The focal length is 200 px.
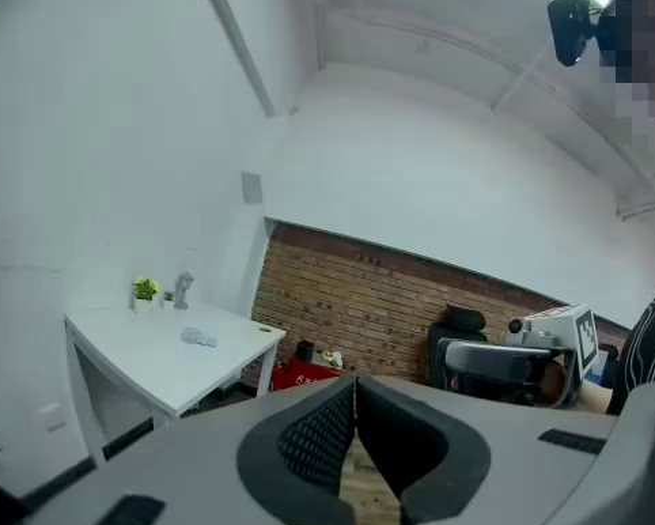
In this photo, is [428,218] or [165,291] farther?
[428,218]

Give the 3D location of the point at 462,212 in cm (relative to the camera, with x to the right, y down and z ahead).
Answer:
(95.6, -37.2, 126.9)

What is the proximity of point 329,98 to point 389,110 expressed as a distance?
1.625ft

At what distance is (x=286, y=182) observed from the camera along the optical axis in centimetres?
141.3

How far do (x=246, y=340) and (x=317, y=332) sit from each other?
2.346 ft

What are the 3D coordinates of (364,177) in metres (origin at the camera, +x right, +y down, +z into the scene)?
(0.251, -0.596, 1.364)

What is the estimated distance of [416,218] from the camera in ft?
4.28

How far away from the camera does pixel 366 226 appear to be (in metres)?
1.34

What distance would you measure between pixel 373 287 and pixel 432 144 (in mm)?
1192

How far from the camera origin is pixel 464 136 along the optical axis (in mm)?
1324

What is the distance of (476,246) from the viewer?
124.0 centimetres

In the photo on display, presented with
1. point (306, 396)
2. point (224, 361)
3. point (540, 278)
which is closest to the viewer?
point (306, 396)

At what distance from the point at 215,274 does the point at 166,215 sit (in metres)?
0.53

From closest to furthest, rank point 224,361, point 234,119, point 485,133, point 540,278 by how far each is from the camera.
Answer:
1. point 224,361
2. point 234,119
3. point 540,278
4. point 485,133

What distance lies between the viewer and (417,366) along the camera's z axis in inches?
52.14

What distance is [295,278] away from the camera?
1.51 m

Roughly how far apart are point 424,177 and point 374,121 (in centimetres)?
59.2

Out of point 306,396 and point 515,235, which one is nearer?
point 306,396

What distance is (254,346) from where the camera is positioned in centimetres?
78.2

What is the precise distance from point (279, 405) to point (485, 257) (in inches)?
64.45

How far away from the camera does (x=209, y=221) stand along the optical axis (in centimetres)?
111.4

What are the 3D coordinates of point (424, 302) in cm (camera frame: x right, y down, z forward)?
(71.0, 29.1, 137.8)
